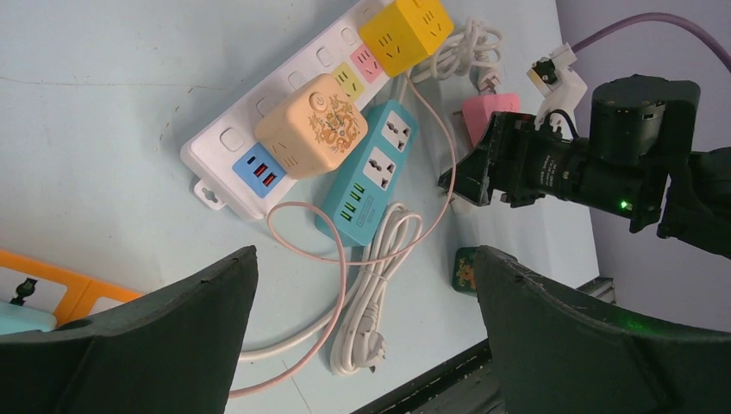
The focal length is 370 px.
### is point (x=149, y=366) behind point (x=614, y=163) depth-wise
a: Yes
b: No
b: No

### is point (x=351, y=23) behind point (x=230, y=364) depth-wise
a: Yes
b: No
a: Yes

### is point (x=197, y=310) behind point (x=120, y=354) depth-wise
a: Yes
b: No
a: Yes

